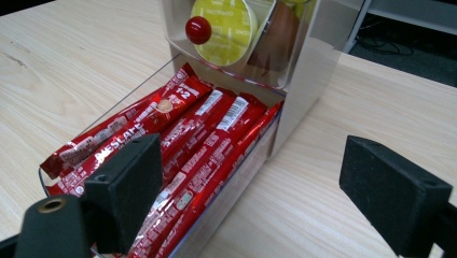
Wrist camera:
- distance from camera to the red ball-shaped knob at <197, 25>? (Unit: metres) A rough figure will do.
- It's roughly 0.15 metres from the lens.
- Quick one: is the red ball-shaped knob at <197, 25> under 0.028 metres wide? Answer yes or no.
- Yes.
